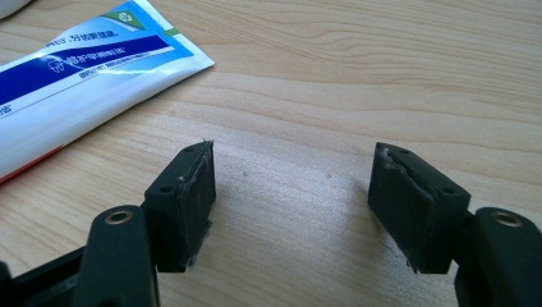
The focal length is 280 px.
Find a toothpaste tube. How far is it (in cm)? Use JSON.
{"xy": [77, 70], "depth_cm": 11.0}
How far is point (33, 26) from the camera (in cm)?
15.6
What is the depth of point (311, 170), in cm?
11.4
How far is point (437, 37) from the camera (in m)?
0.154
